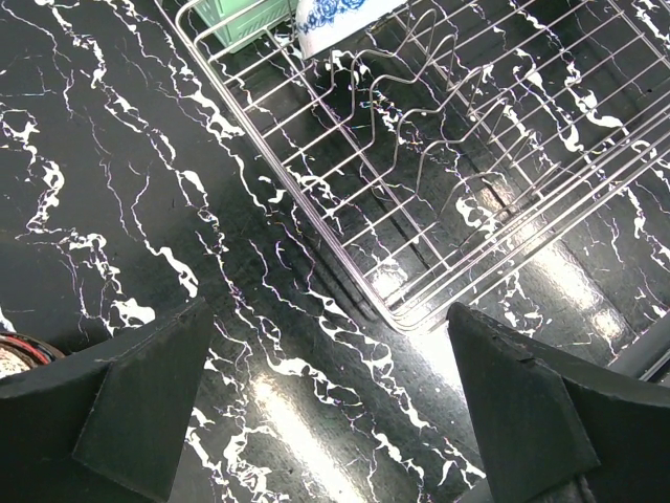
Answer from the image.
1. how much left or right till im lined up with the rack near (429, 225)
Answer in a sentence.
The lateral offset of the rack from the gripper fingertips is 8.7cm to the right.
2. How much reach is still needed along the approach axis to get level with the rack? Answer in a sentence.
The forward distance from the fingertips along the approach axis to the rack is 18.4cm.
